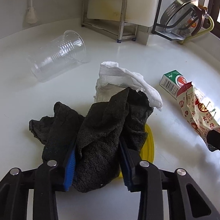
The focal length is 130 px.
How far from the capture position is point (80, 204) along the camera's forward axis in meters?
0.096

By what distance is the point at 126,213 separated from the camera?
96 mm

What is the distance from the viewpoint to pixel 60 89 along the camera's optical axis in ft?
0.618

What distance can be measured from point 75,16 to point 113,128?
49.7cm

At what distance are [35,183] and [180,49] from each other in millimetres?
598

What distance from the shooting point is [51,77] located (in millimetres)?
205

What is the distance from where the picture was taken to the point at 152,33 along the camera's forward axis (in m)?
0.352

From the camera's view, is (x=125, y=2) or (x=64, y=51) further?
(x=125, y=2)

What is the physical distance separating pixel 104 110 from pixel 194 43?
636 mm

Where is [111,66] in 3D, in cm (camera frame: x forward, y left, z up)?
(11.0, -0.1, 3.9)

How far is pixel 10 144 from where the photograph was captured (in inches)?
4.64

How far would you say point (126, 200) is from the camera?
10.6cm

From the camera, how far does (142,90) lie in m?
0.114

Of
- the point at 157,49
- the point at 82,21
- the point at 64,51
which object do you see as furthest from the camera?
the point at 82,21

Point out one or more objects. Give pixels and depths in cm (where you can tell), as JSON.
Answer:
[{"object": "crumpled dark grey cloth", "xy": [102, 126], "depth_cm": 10.8}, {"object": "metal stand", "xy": [104, 10], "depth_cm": 31.6}, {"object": "yellow lid", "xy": [149, 143], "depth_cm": 13.1}, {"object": "clear plastic cup", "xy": [61, 54]}, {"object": "white tissue", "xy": [123, 77], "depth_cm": 11.2}]

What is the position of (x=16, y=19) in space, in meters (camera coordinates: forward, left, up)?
(0.248, 0.298, 0.301)

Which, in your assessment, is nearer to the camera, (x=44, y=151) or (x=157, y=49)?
(x=44, y=151)

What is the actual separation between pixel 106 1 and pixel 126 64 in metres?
0.243
